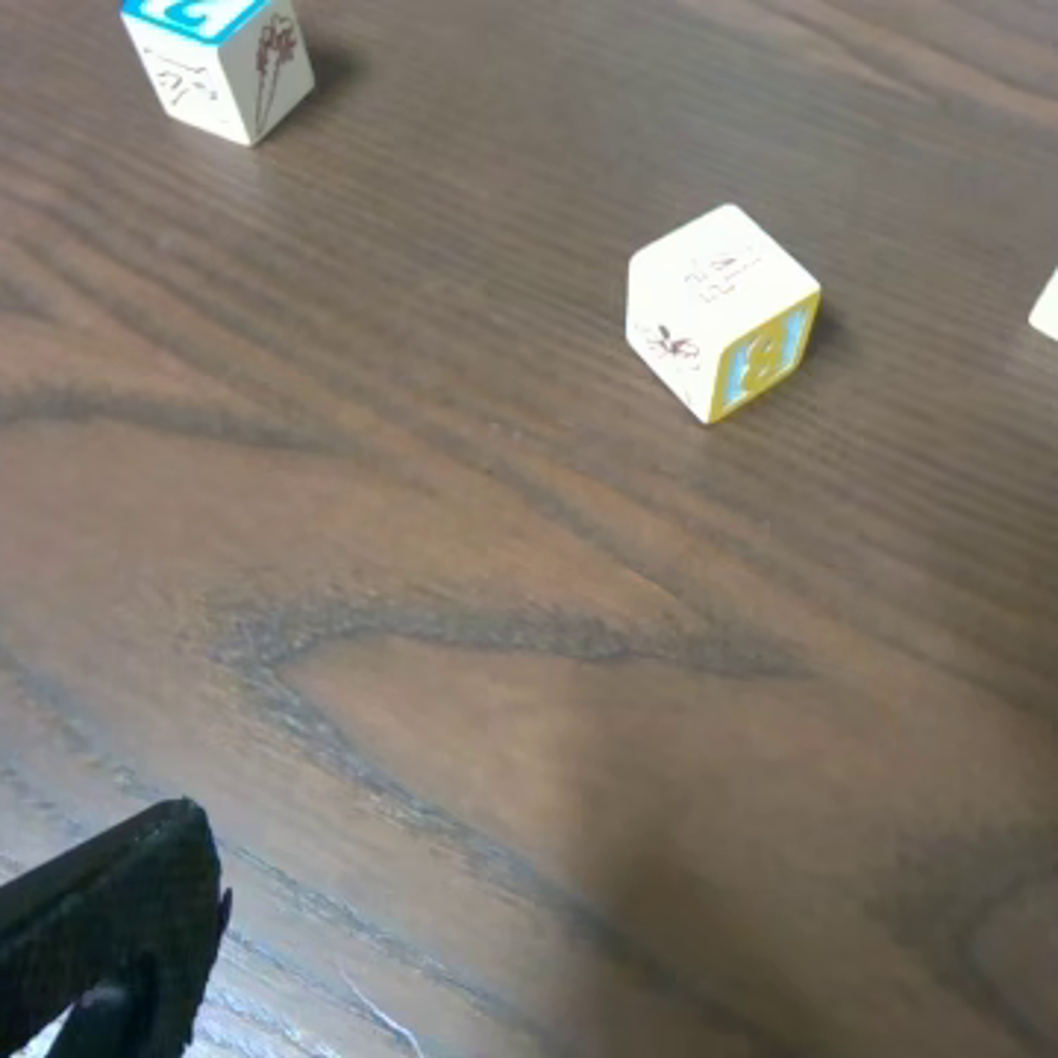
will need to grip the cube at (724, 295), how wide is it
Approximately 0.039 m.
